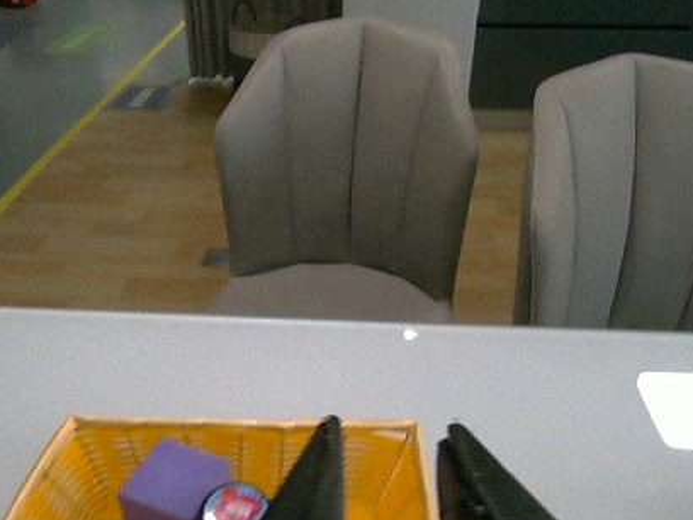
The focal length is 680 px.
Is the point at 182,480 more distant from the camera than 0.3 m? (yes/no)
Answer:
Yes
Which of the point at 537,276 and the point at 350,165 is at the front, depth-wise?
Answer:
It looks like the point at 537,276 is nearer.
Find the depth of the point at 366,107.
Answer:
That's 1.193 m.
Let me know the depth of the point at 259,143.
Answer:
1.194 m from the camera.
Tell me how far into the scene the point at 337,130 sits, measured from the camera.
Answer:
The point at 337,130 sits about 1.211 m away.
